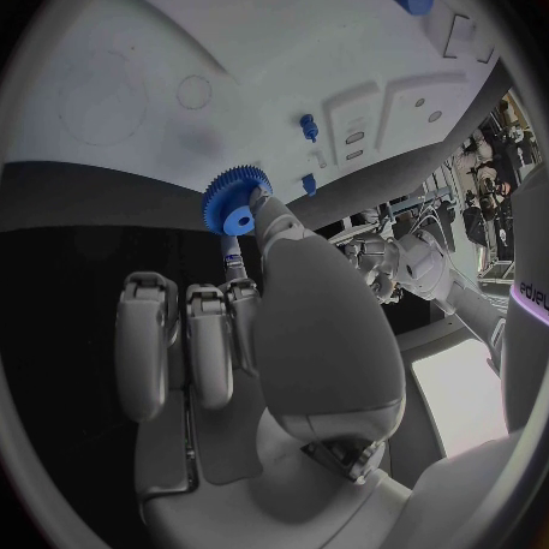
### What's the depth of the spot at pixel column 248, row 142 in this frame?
around 13.2 cm

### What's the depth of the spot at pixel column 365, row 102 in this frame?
around 10.0 cm

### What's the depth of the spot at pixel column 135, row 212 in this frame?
around 15.8 cm

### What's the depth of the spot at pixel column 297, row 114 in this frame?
around 11.5 cm

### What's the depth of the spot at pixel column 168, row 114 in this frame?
around 7.5 cm

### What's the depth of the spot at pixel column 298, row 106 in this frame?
around 10.7 cm

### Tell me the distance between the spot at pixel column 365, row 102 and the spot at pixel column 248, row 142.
around 11.5 cm

